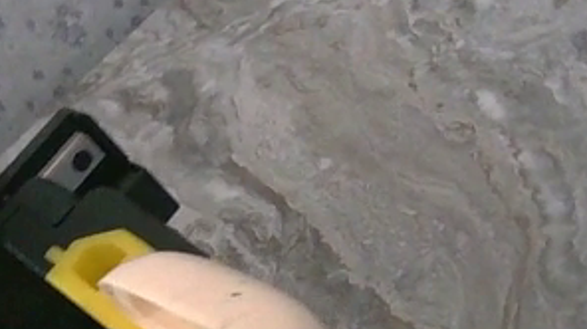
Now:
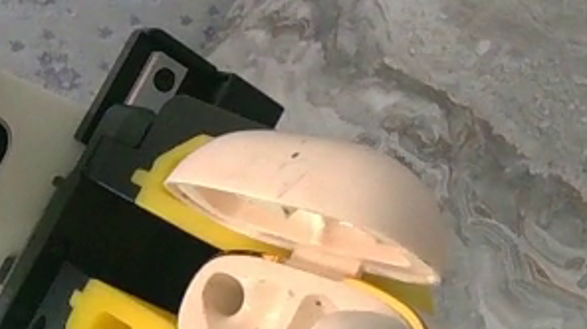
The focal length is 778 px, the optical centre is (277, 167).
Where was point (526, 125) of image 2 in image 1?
[351, 240]
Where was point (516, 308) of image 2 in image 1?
out of view
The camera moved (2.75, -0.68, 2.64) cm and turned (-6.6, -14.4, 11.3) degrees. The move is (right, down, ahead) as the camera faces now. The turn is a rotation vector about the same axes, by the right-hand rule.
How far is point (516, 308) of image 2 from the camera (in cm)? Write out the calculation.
Same point in image 1: out of view, so can't triangulate
Estimated depth: about 36.4 cm
